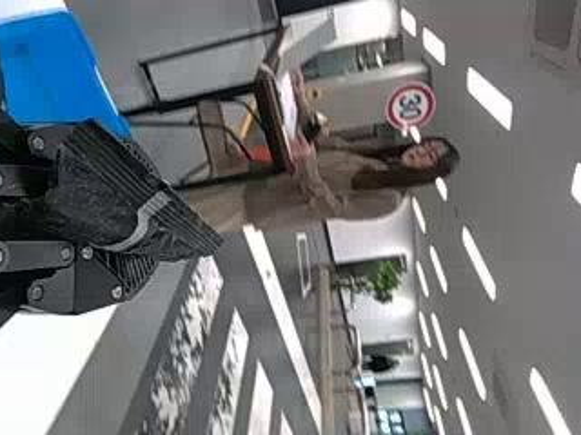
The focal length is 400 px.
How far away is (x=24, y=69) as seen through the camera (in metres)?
0.572

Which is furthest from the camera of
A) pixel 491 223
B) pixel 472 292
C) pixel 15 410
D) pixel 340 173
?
pixel 472 292

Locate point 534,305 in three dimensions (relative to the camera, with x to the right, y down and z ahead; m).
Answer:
(2.476, 0.895, 3.983)

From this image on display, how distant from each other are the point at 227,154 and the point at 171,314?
3.257 feet

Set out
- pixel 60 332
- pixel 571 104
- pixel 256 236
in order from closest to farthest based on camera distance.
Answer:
pixel 60 332 → pixel 571 104 → pixel 256 236

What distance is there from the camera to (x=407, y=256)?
32.113 feet

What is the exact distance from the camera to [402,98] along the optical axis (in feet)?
14.194

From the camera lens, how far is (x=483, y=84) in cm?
436.0

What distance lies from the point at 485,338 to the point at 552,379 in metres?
2.107

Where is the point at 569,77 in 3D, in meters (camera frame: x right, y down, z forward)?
(1.992, -1.008, 2.796)

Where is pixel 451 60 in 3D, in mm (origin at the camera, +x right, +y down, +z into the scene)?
(2219, -2174, 5419)

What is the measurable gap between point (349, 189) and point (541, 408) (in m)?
4.160

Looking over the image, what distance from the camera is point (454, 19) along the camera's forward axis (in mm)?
5057

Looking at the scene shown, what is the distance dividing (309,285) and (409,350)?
4252mm

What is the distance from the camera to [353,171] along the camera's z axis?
5.324 ft

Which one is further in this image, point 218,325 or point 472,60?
point 472,60

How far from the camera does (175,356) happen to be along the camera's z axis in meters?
2.276

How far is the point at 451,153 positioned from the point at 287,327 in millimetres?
3897

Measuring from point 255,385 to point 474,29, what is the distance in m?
4.455

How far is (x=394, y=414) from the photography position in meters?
10.226

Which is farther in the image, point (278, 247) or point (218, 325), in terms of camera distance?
point (278, 247)

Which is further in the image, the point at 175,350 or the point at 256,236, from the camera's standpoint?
the point at 256,236

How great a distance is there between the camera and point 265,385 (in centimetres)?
386.1
